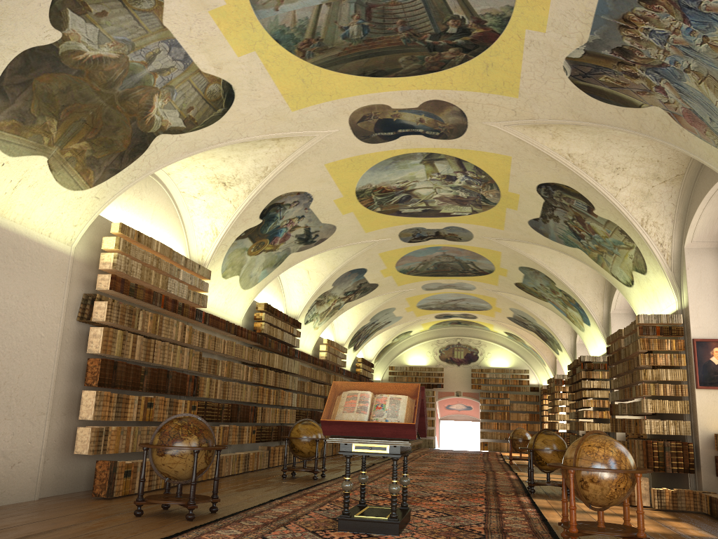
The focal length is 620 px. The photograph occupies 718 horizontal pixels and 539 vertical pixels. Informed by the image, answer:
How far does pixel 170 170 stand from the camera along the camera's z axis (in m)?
13.7

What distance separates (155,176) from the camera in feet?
45.1

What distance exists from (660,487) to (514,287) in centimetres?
1167

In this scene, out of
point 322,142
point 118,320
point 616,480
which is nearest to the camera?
point 616,480

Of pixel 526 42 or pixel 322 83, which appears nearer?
pixel 526 42

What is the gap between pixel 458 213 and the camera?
18.1 metres

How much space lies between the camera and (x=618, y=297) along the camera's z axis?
20042 millimetres

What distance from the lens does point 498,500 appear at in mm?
12115

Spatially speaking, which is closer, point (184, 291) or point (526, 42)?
point (526, 42)

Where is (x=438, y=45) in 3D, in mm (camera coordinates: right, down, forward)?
(1298, -3855, 10136)

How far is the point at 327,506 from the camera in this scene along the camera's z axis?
10351 millimetres

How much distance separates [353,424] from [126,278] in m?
6.12

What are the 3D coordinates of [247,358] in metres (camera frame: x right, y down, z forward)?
(-3.11, 2.15, 17.39)

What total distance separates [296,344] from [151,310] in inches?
348

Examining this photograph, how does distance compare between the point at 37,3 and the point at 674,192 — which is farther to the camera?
the point at 674,192

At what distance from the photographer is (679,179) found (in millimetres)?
12420

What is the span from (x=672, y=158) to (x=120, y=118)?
1011 centimetres

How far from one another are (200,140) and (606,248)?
10062mm

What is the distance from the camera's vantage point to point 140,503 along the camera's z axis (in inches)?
343

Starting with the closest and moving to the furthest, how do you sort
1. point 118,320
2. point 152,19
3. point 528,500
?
point 152,19, point 118,320, point 528,500

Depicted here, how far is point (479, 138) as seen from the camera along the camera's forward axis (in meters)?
13.2

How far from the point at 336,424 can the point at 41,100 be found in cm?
615

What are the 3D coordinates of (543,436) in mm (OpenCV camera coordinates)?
(4250, 3560, 14299)
